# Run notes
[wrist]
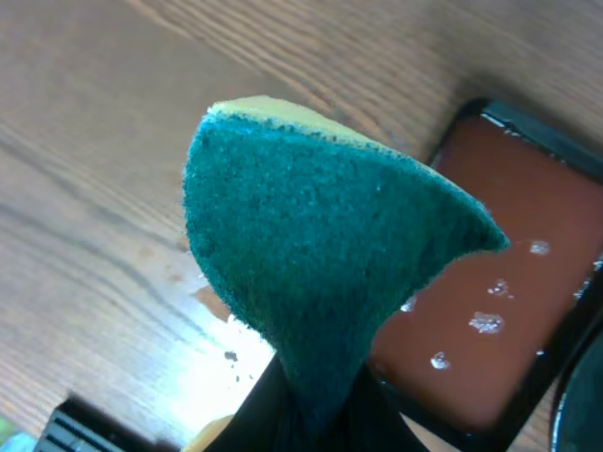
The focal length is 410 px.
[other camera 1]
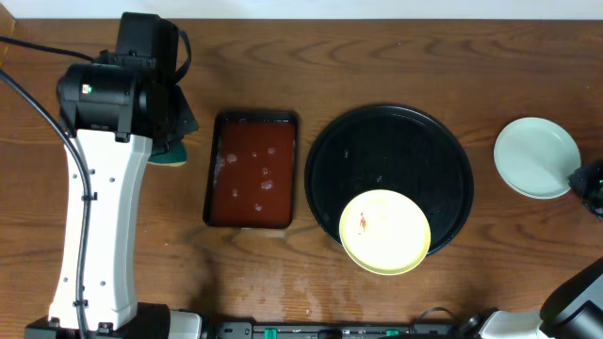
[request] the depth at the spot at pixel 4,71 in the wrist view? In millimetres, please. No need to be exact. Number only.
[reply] 437
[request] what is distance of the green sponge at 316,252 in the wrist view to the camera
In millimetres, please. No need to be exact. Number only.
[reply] 66
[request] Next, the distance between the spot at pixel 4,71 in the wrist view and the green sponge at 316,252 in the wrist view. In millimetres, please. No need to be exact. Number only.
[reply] 514
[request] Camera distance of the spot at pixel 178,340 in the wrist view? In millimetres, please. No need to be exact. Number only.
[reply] 419
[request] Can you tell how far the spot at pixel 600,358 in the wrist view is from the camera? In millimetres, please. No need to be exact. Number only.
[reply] 356
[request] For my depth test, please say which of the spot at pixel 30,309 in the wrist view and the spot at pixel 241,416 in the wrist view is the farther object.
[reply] spot at pixel 30,309 in the wrist view
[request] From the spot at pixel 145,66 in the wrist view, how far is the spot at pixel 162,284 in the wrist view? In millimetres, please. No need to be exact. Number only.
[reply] 220
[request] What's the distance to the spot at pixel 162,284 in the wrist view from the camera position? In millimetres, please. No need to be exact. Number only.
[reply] 420
